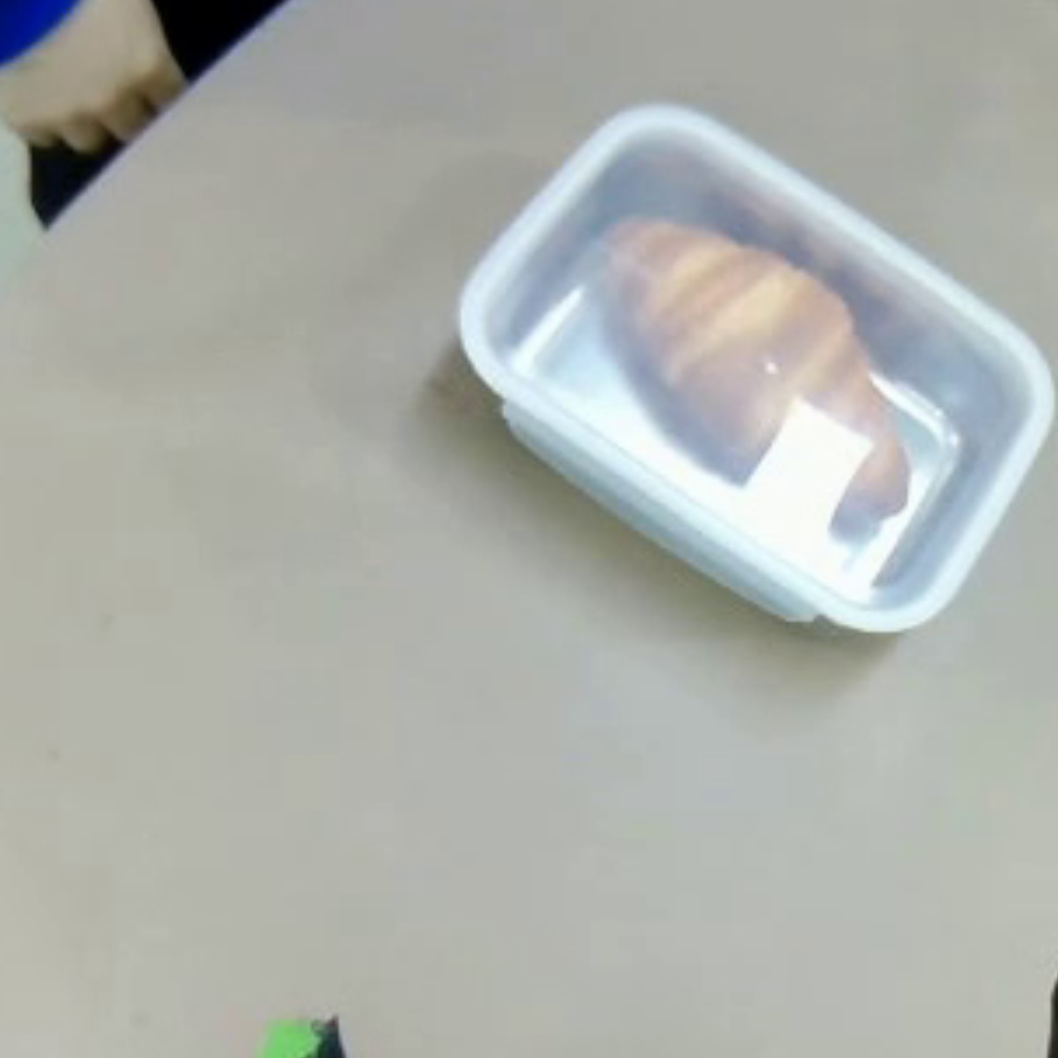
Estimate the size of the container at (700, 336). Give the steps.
Physical size: about 19.5 cm
Edges: (521, 215), (987, 536)
Size in the image = sqrt((987 - 521)^2 + (536 - 215)^2) = 566 px
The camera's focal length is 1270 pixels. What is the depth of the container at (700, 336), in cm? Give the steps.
Depth = focal length * physical size / size in the image = 1270 * 19.5 / 566 = 43.8 cm
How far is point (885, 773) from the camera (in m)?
0.458
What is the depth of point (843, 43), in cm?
52.3
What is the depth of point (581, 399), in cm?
46.4
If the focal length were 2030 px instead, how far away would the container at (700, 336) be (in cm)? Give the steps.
Depth = focal length * physical size / size in the image = 2030 * 19.5 / 566 = 69.9 cm
